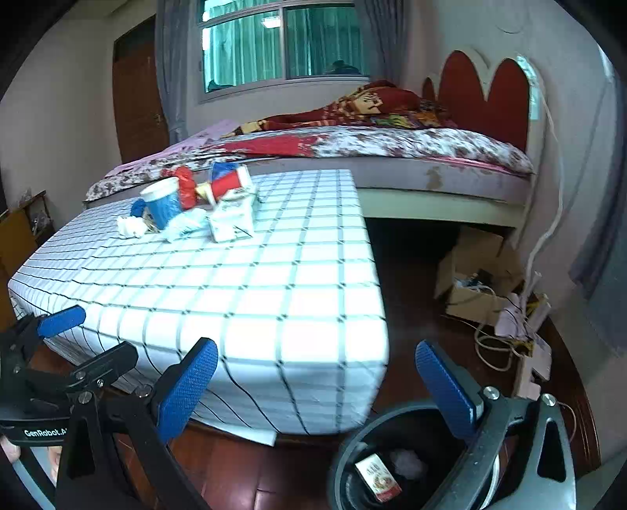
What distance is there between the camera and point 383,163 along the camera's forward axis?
621mm

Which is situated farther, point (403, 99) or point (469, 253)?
point (403, 99)

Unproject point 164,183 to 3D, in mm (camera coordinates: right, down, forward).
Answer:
(-271, -155, 349)

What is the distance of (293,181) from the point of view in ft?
1.68

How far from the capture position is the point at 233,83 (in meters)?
1.65

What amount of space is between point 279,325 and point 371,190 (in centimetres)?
60.8

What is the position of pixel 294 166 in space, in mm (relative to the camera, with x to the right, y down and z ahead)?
(-61, -294, 644)

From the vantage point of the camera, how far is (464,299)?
65.7cm

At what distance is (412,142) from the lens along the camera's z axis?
59.8 cm

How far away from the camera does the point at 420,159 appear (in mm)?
605

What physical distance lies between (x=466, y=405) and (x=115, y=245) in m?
0.54

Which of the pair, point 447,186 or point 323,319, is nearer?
point 323,319

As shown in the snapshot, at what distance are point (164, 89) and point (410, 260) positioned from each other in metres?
2.47

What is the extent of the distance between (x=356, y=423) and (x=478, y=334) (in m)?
0.61

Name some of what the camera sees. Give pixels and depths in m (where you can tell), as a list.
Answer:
- white carton (233, 218): 0.281 m
- black trash bin (353, 451)
- black grid (251, 283): 0.223 m
- floral cover (392, 145): 0.598 m
- red scalloped headboard (486, 98): 0.696 m
- dark red wooden floor (282, 471): 0.382 m

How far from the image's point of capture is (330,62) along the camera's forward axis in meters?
1.61

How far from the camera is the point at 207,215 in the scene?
0.40 meters

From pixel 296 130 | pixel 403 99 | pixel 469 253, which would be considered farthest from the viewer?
pixel 403 99
